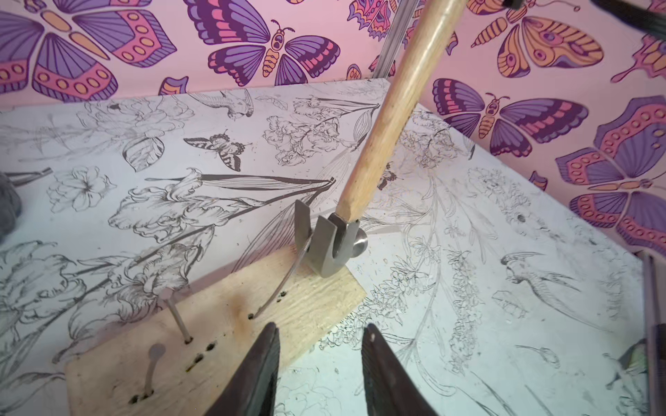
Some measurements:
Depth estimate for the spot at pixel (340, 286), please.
About 8.6 inches from the camera.
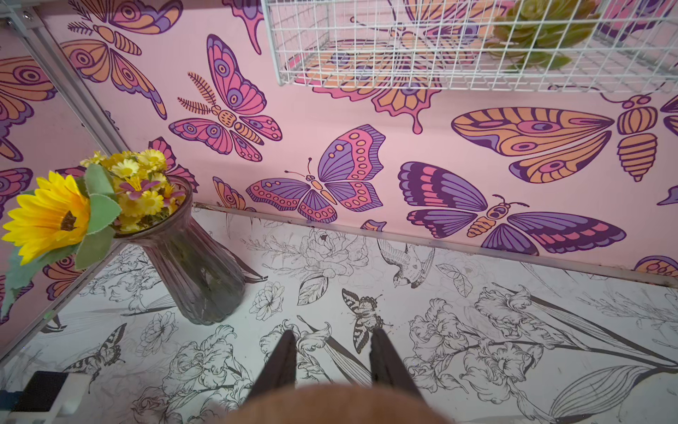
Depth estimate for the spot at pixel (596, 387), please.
About 12.0 inches from the camera.
